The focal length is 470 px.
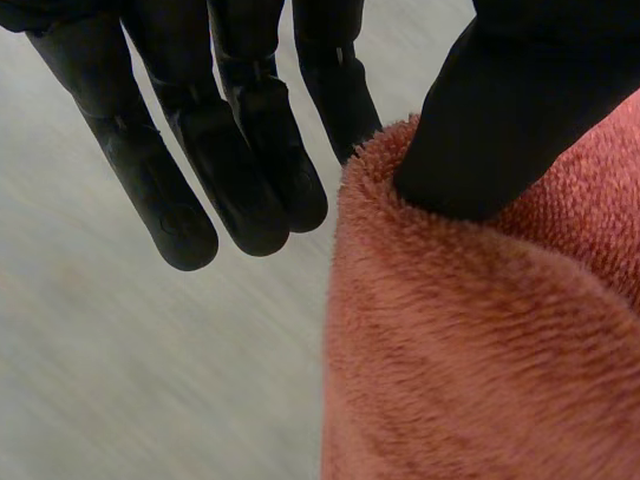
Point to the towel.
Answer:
[497,386]

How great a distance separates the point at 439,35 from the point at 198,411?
0.608m

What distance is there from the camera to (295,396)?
0.562 meters

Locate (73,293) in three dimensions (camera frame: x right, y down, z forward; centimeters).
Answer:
(-28.0, 6.1, 51.6)

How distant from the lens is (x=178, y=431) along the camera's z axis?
20.60 inches

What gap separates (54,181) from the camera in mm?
528

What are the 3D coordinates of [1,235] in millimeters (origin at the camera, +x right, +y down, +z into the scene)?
(-355, -5, 506)

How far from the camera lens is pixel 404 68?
662 mm

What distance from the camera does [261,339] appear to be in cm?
56.2

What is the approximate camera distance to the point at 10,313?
49.7cm

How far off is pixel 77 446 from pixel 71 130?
0.362m

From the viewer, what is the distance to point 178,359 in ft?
1.753

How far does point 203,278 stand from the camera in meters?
0.554

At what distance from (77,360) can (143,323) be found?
0.265ft

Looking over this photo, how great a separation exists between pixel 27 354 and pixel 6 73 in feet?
1.060
